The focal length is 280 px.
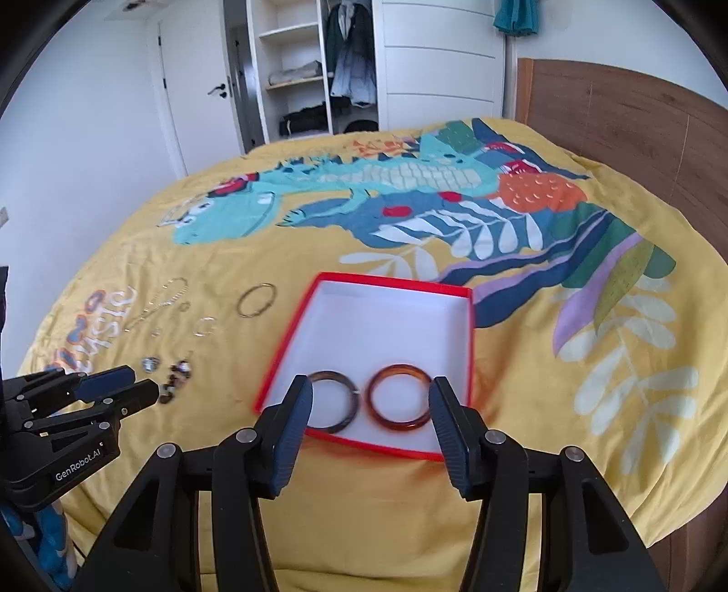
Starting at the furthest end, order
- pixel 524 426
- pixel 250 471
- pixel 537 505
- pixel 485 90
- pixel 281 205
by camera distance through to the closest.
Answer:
pixel 485 90, pixel 281 205, pixel 524 426, pixel 537 505, pixel 250 471

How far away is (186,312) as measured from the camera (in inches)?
15.66

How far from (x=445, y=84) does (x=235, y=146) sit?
1.429 m

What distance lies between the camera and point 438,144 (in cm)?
89.8

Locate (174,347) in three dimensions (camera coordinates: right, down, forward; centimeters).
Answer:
(-29.7, 5.5, 34.6)

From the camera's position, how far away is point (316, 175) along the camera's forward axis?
741 millimetres

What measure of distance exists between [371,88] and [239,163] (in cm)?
83.1

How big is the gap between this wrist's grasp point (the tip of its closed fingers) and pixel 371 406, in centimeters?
15.8

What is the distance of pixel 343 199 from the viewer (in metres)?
0.605

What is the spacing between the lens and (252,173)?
31.95 inches

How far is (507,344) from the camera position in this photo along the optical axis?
0.991 ft

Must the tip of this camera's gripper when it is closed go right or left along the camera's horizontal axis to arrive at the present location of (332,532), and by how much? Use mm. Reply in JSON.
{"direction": "left", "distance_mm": 34}

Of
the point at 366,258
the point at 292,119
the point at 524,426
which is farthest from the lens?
the point at 292,119

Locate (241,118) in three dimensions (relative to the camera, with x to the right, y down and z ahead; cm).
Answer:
(-89.8, -133.9, 146.6)

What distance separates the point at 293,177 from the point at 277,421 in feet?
2.694

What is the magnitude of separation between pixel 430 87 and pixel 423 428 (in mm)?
1635

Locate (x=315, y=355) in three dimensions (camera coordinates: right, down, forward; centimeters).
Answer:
(-6.6, 5.3, 33.0)

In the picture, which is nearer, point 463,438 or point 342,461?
point 463,438

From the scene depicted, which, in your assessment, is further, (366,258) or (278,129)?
(278,129)

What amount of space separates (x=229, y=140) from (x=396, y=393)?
6.785 feet

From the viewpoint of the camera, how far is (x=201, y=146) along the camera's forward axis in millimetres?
1638

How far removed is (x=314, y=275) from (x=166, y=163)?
95.93 inches

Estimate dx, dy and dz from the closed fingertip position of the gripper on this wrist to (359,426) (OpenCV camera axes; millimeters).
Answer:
(-12, 80, 138)

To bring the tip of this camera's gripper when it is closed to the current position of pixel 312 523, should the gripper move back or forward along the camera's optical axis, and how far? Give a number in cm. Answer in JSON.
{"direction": "forward", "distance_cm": 6.4}

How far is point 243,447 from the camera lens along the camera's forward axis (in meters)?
0.069

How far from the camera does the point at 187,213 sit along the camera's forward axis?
0.685 m

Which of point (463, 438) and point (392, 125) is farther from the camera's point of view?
point (392, 125)
